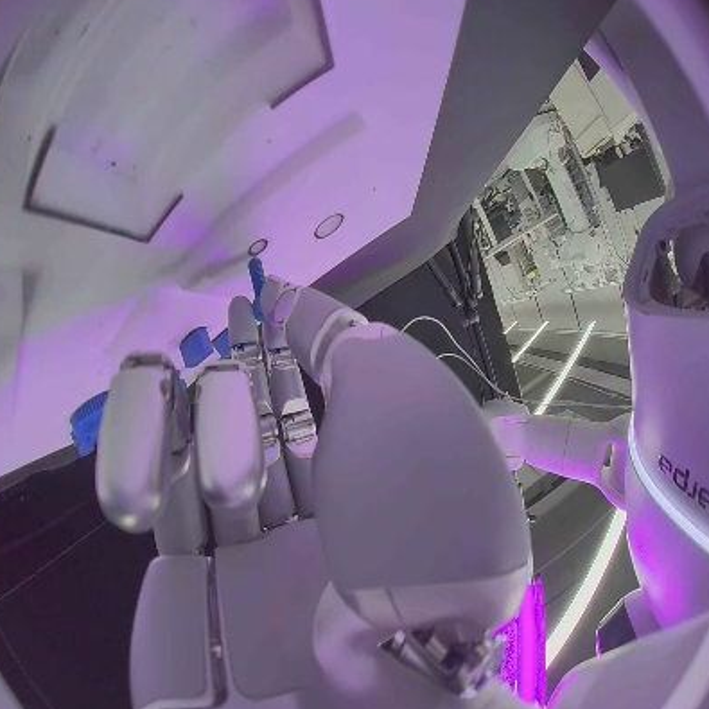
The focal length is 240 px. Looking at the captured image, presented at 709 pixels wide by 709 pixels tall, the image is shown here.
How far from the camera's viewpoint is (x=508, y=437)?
41.3 cm

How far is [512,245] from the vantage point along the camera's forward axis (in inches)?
111.56

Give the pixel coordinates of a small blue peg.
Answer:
(255, 282)

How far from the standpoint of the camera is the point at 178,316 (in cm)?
12.5

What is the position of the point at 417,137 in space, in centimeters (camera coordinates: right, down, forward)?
(3.8, -10.3, 12.1)

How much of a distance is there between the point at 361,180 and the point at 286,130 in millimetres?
71

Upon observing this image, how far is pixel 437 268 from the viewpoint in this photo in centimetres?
66.0

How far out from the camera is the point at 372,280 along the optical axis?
45.2cm

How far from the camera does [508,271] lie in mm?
3228

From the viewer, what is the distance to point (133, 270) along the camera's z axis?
0.237ft

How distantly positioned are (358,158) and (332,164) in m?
0.016

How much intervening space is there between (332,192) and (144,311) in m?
0.115

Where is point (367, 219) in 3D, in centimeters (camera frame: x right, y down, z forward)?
(1.1, -8.9, 18.9)

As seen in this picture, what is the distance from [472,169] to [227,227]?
0.245 meters

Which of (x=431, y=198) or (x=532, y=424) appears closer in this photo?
(x=431, y=198)

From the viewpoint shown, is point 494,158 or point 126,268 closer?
point 126,268

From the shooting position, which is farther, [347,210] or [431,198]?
[431,198]

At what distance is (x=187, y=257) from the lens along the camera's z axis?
0.092m

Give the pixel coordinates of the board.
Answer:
[187,88]
